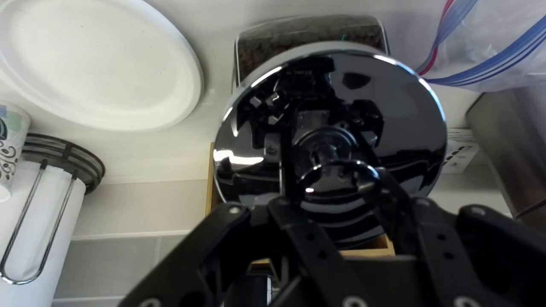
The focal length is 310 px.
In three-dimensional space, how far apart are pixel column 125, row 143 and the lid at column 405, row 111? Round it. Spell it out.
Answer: Forty-six centimetres
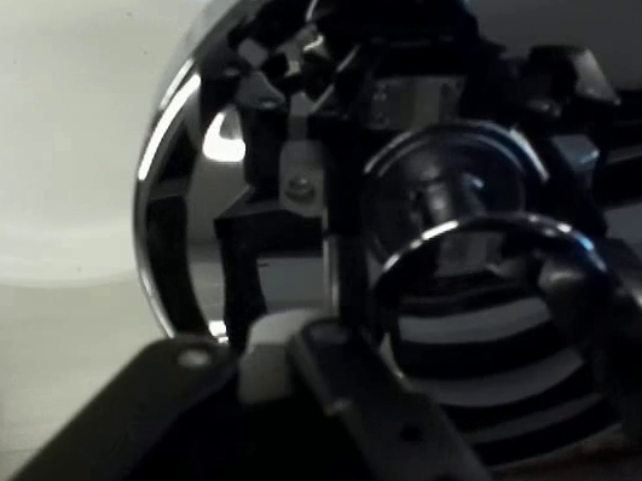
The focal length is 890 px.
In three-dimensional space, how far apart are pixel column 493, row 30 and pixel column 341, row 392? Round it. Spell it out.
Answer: Nine centimetres
